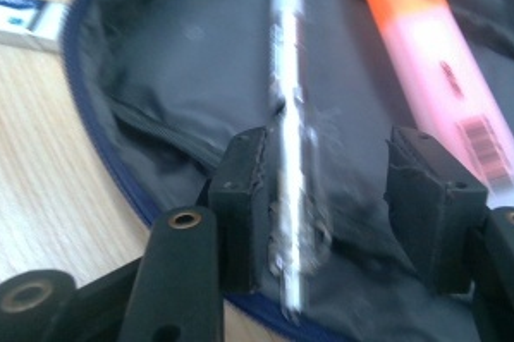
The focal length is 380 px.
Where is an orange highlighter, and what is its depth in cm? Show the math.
Location: (452, 105)
Edges: (406, 98), (475, 64)
Apparent span = sqrt((475 - 406)^2 + (98 - 64)^2) = 77 px
Actual span: about 2.4 cm
Distance from the camera = focal length * actual span / apparent span = 380 * 2.4 / 77 = 11.8 cm
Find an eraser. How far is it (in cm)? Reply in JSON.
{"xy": [0, 18], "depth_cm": 14.3}
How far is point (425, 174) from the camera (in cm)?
7.5
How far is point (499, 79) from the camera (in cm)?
14.1
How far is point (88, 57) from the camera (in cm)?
11.3
